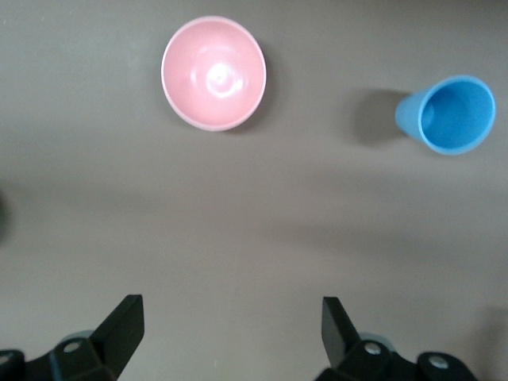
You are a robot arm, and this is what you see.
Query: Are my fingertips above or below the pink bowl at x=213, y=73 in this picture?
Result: Below.
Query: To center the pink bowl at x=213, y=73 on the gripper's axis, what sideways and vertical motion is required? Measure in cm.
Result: Left: 4.6 centimetres, up: 19.4 centimetres.
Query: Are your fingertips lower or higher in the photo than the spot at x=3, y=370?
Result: Higher.
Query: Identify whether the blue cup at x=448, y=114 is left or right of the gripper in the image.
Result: Right.
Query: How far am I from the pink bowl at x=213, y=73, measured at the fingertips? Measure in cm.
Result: About 35.4 centimetres.
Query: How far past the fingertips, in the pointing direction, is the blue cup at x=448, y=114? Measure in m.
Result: About 0.263 metres.
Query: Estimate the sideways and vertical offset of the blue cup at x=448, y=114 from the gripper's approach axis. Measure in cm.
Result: Right: 27.3 centimetres, up: 13.4 centimetres.
